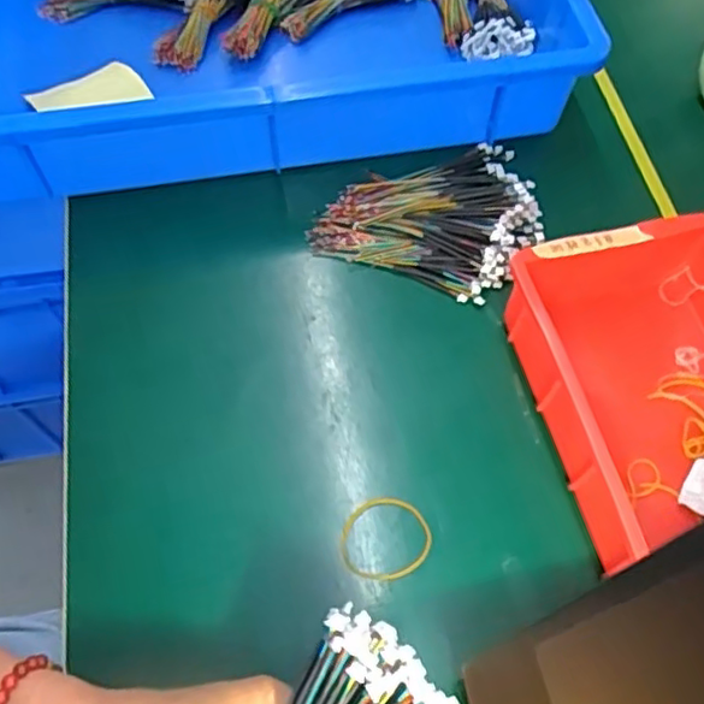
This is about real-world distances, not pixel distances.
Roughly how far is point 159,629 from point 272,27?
0.444 metres

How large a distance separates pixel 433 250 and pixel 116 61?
0.290m

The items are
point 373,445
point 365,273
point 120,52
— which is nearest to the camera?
point 373,445

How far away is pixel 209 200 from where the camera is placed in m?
0.497

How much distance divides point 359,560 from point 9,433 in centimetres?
92.0

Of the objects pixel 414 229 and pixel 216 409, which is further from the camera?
pixel 414 229

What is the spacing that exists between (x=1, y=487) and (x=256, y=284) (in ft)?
2.922

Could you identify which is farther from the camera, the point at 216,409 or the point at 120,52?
the point at 120,52

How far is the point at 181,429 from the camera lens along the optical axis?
405 millimetres

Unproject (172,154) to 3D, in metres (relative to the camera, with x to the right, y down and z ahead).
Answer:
(-0.115, -0.127, 0.456)

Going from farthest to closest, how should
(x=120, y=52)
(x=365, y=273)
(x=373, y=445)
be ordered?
(x=120, y=52) → (x=365, y=273) → (x=373, y=445)

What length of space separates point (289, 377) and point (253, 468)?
5.8 centimetres

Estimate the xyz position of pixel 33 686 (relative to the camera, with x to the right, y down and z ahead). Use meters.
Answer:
(-0.127, 0.134, 0.290)

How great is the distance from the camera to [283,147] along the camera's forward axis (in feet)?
1.563

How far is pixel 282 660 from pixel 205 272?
24.0 cm

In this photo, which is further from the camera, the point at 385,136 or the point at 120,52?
the point at 120,52

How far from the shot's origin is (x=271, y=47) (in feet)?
1.831

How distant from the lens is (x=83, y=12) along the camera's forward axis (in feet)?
1.866

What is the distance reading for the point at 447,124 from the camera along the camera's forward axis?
0.491 metres

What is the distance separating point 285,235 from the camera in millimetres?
477

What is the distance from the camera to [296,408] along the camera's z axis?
41.0 centimetres

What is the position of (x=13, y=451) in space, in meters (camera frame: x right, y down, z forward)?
(-0.544, 0.161, 1.160)

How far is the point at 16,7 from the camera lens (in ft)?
1.870
